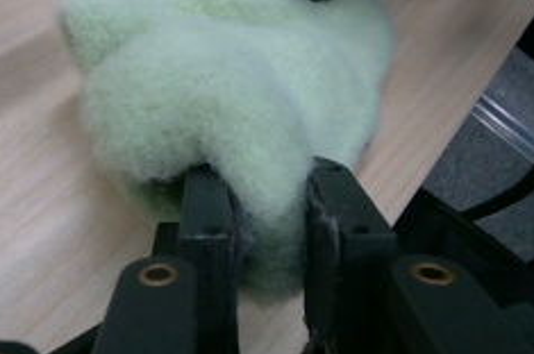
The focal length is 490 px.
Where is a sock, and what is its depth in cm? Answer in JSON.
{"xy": [232, 82], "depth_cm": 8.8}
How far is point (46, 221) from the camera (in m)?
0.113
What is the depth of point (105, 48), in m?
0.096
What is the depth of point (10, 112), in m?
0.123
